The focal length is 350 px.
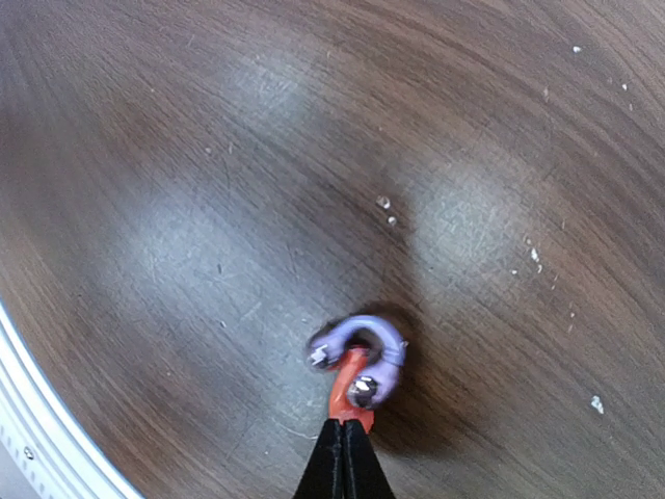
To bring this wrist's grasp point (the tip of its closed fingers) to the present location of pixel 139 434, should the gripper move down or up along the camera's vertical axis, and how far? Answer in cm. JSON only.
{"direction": "down", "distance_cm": 3.1}

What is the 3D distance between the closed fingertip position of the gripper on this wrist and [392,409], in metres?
0.022

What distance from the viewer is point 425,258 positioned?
10.4cm

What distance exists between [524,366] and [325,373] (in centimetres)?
6.5

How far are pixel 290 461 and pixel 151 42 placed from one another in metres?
0.182

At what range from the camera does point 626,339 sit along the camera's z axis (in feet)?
0.296

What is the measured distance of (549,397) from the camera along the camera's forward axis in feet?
0.316

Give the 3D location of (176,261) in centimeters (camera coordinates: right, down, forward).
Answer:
(-5.9, 0.5, 12.0)

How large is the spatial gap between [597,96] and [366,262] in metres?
0.099

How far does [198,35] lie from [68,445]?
0.228 metres

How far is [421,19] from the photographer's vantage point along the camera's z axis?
0.101 meters

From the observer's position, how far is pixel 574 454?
0.094 m

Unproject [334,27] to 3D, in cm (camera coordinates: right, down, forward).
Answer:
(-0.1, -7.7, 10.7)

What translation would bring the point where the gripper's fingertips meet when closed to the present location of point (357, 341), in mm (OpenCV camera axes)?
(5, -25, 16)

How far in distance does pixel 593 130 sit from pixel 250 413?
0.509ft

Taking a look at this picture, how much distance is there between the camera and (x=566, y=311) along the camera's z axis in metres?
0.095

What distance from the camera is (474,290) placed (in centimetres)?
10.1

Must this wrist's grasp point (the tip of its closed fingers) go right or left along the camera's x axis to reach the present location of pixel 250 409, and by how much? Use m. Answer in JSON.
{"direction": "left", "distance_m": 0.033}

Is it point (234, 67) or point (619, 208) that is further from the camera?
point (234, 67)

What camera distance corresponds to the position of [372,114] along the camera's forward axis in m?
0.105

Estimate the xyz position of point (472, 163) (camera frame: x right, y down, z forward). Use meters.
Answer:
(0.041, -0.025, 0.100)

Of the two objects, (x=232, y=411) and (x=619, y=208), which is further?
(x=232, y=411)

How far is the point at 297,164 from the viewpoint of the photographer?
0.363 ft

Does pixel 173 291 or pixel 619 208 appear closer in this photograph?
pixel 619 208

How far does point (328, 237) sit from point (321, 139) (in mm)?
31
